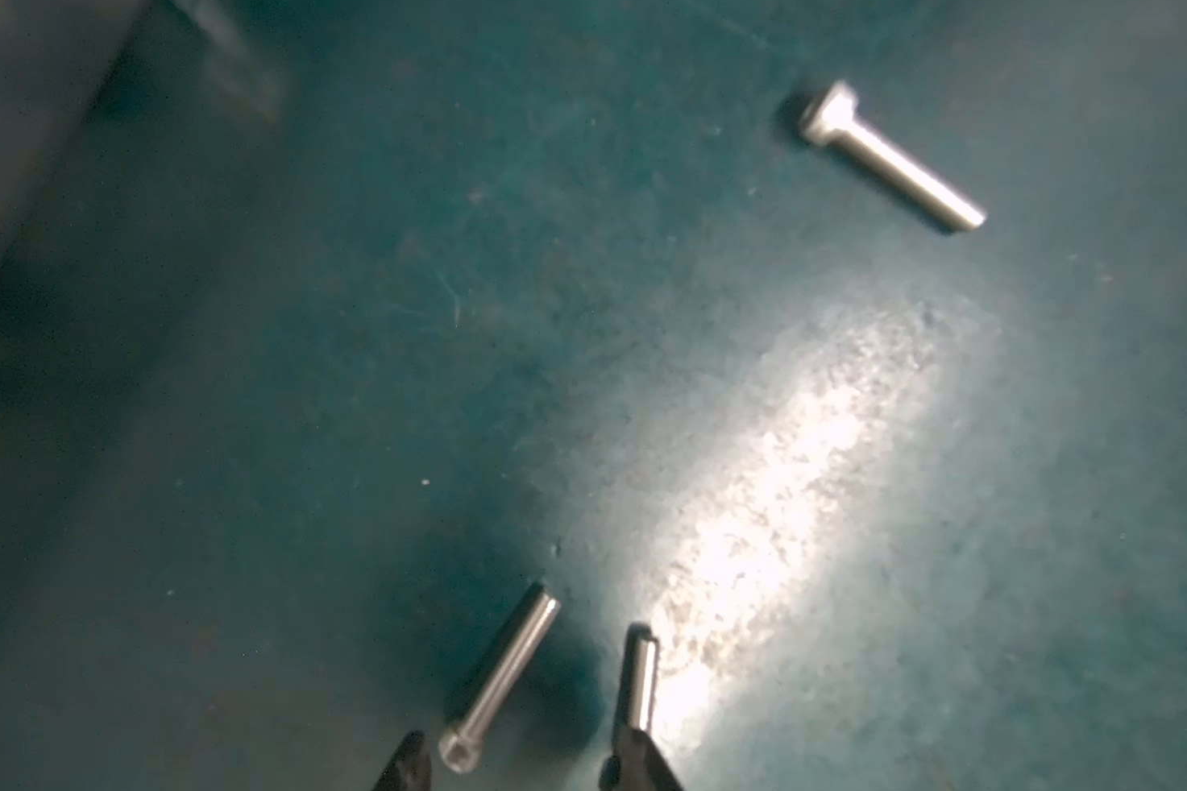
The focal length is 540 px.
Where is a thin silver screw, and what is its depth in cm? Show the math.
Location: (832, 123)
Edges: (814, 101), (952, 228)
Apparent size = √((952 - 814)² + (228 - 101)²) = 188 px
True size ≈ 3.3 cm
Distance from the camera = focal length · true size / apparent size = 540 · 3.3 / 188 = 9.5 cm
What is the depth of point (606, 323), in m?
0.097
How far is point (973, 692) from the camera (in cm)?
10.8
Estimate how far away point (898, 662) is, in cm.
10.7
